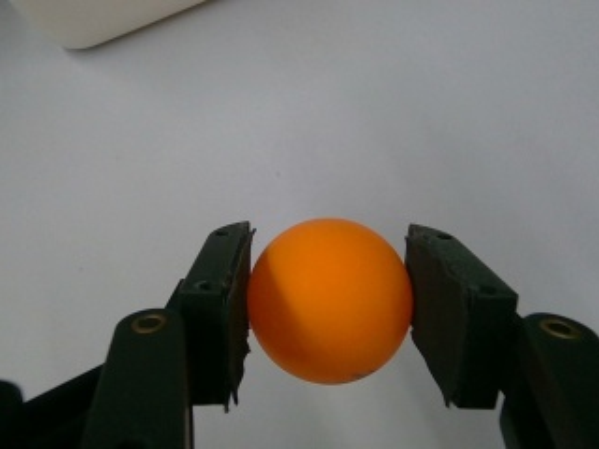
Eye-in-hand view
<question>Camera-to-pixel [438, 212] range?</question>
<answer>~22.7cm</answer>
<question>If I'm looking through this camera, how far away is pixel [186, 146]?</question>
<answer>~25.5cm</answer>
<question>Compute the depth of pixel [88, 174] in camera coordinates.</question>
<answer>~25.2cm</answer>
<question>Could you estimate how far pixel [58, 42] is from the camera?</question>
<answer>~27.5cm</answer>
